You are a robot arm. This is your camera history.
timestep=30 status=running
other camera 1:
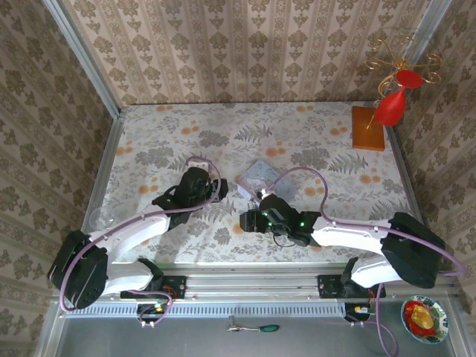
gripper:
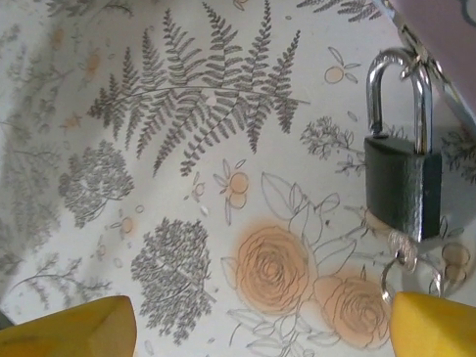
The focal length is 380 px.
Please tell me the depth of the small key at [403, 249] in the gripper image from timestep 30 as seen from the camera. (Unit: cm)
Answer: ~13.8 cm
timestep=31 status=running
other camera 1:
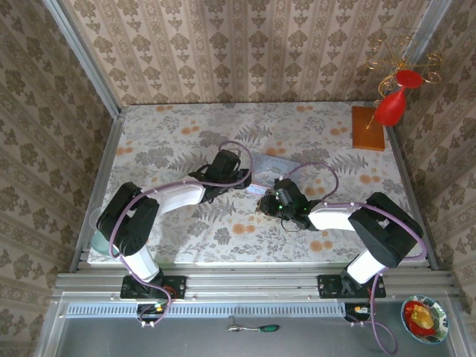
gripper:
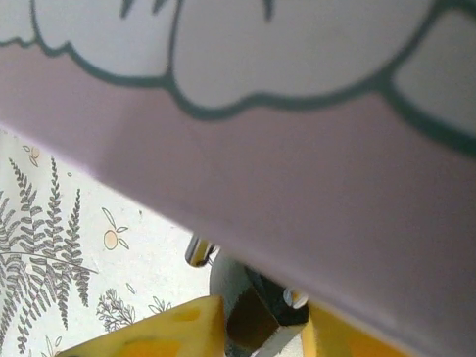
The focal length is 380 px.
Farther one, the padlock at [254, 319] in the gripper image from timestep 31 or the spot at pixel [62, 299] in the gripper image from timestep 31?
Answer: The spot at pixel [62, 299] in the gripper image from timestep 31
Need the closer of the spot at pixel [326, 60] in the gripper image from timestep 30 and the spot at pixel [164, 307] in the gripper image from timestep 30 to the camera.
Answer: The spot at pixel [326, 60] in the gripper image from timestep 30
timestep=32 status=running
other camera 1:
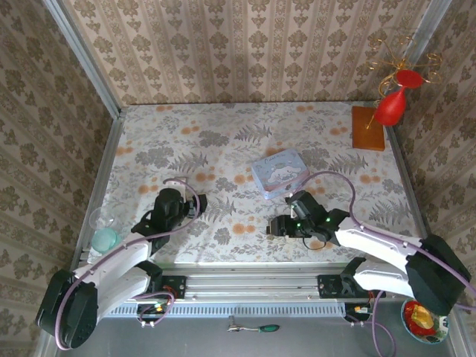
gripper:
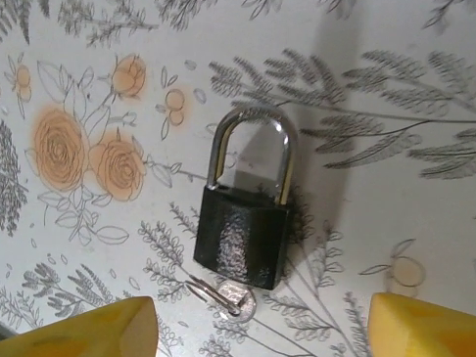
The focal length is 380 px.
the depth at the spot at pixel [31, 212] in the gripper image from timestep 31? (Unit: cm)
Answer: ~19.4 cm
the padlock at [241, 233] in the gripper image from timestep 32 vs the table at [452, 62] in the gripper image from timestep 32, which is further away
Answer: The padlock
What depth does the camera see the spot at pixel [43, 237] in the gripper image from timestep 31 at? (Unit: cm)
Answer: ~18.6 cm
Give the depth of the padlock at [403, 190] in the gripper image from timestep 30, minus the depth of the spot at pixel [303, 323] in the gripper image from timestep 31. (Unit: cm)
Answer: 4.3 cm
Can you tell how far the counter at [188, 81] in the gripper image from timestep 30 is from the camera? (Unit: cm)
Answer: ~21.5 cm
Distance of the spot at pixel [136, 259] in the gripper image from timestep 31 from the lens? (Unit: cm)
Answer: ~14.4 cm
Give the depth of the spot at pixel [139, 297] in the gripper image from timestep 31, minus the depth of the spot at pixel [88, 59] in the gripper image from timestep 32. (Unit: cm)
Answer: -2.5 cm
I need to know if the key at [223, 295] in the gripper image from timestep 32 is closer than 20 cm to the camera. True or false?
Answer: True
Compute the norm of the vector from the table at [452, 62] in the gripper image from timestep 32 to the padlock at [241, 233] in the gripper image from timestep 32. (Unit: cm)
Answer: ~7.8 cm
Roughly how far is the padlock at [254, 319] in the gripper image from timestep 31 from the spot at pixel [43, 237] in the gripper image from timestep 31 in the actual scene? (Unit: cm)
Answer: ~13.9 cm
